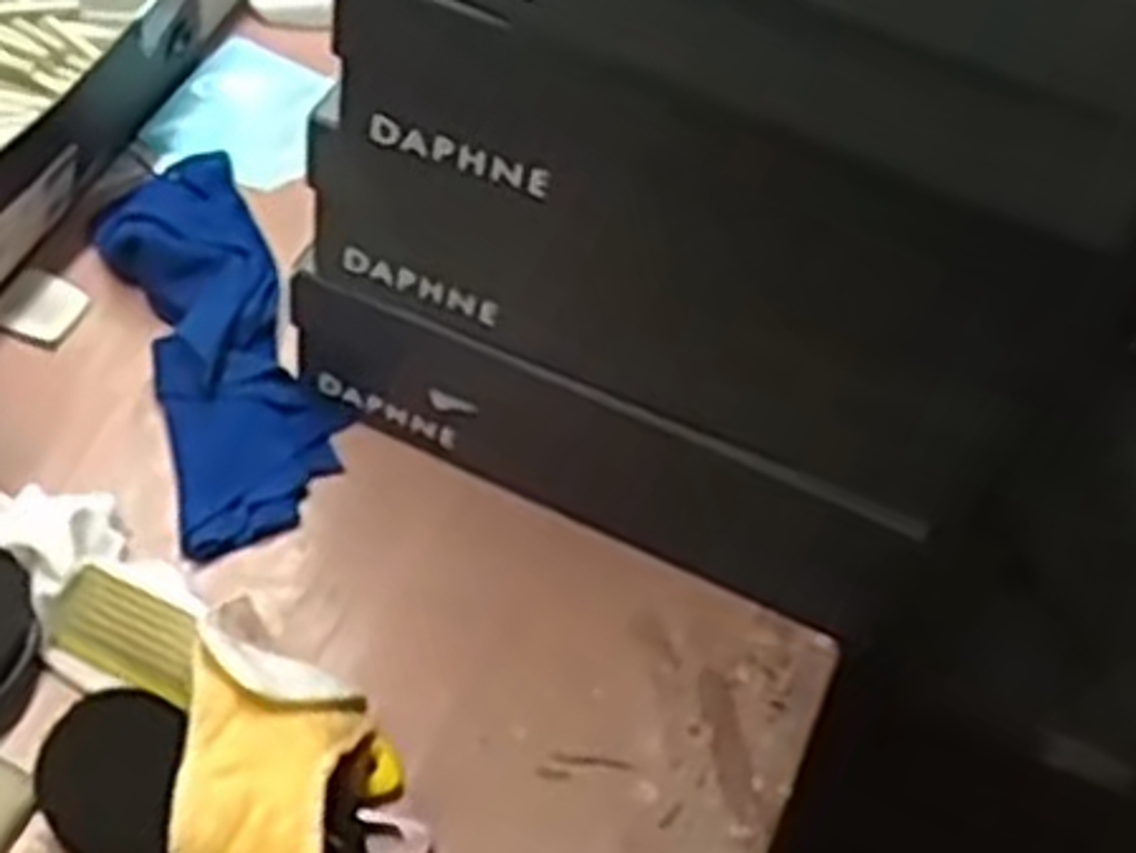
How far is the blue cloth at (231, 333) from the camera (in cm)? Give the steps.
Edge pixels: (176, 161), (283, 535)
Real size: about 19.7 cm
Size in pixels = sqrt((283 - 176)^2 + (535 - 161)^2) = 389 px
Focal length: about 1640 px
Depth = focal length * real size / size in pixels = 1640 * 19.7 / 389 = 83.1 cm
